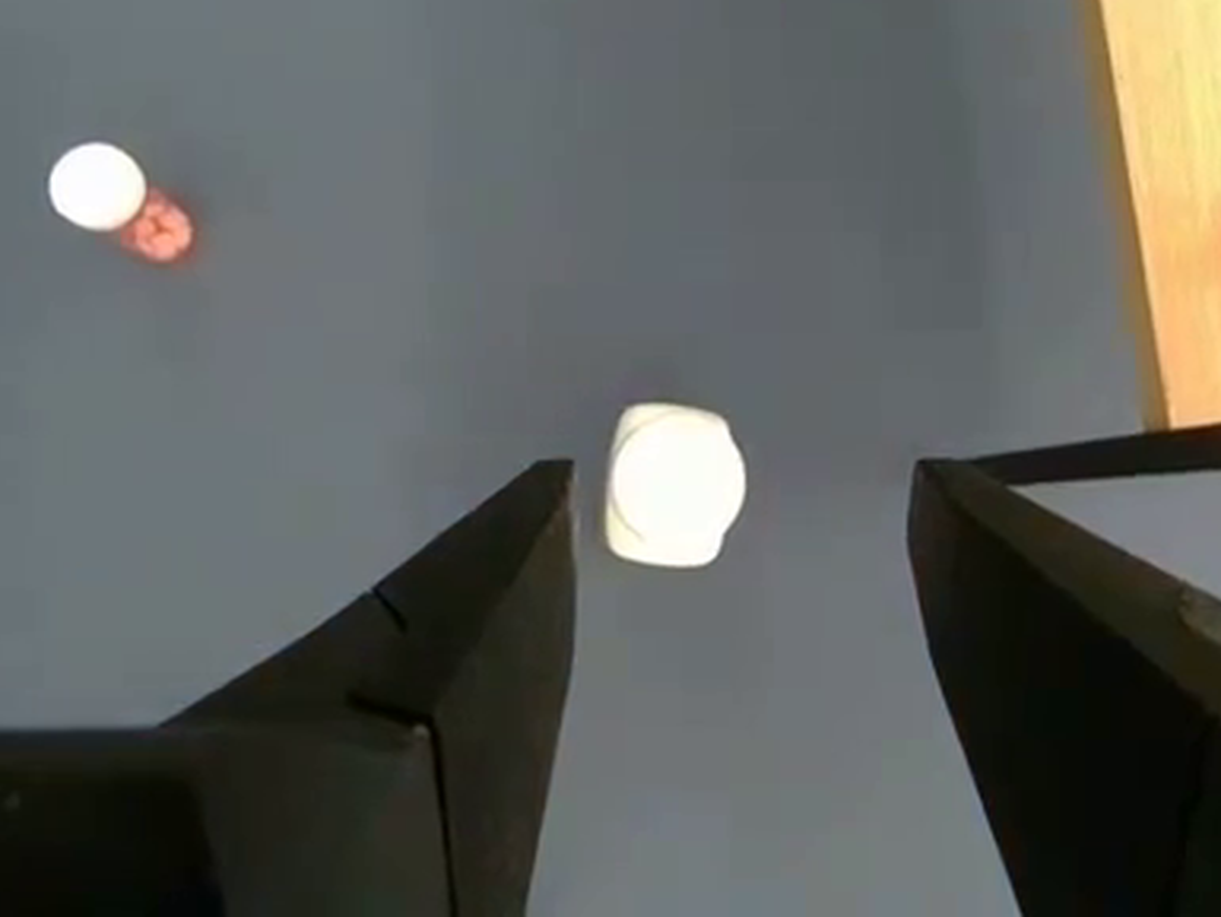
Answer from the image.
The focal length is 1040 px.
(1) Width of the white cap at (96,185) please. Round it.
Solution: 0.03 m
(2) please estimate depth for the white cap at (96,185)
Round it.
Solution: 0.32 m
